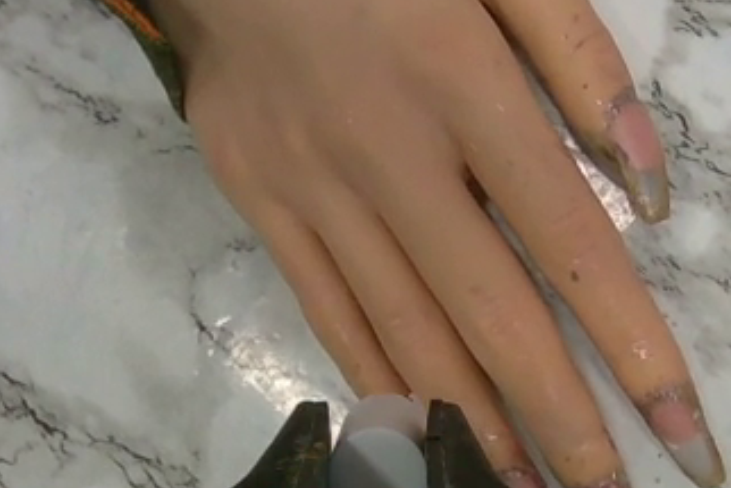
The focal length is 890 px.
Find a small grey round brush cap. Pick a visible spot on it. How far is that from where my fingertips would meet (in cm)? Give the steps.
Where the fingertips would meet: pixel (382, 427), depth ~ 14.9 cm
Small grey round brush cap: pixel (377, 464), depth ~ 12.0 cm
Ahead = object depth - fingertip depth = 12.0 - 14.9 = -2.9 cm
Right of the fingertips ~ 0.1 cm
Down from the fingertips ~ 0.1 cm
Straight-line distance = sqrt(ahead**2 + right**2 + down**2) = sqrt((-2.9)**2 + 0.1**2 + 0.1**2) = 2.9 cm
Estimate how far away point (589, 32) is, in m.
0.176
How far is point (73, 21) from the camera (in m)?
0.227
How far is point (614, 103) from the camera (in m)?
0.175
